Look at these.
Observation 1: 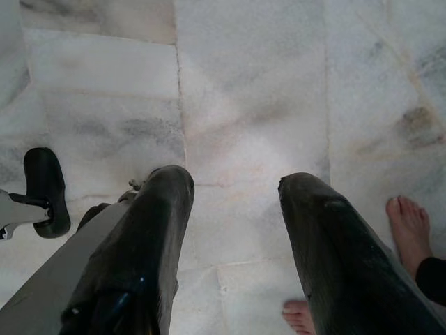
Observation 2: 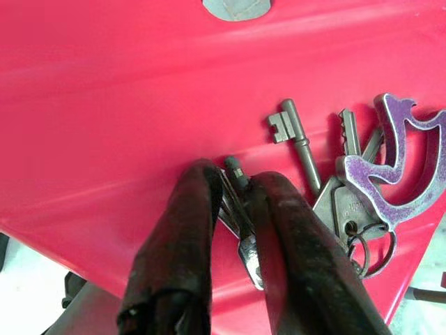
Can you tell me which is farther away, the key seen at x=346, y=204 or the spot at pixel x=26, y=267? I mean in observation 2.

spot at pixel x=26, y=267

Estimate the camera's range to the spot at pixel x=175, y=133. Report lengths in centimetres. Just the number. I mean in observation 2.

10.1

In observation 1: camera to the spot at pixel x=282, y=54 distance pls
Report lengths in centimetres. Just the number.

62.7

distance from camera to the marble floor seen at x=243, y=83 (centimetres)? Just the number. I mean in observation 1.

62.9

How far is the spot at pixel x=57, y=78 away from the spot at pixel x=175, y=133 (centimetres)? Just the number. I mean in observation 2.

4.5

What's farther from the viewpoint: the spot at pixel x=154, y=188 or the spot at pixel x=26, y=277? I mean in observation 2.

spot at pixel x=26, y=277

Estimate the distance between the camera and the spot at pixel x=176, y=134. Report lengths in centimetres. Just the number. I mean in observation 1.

63.3

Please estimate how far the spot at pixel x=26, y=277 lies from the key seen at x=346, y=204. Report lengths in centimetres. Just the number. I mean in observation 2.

63.1

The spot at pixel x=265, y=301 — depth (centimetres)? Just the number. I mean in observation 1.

68.8

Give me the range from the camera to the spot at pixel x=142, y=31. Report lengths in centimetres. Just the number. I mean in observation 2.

10.2

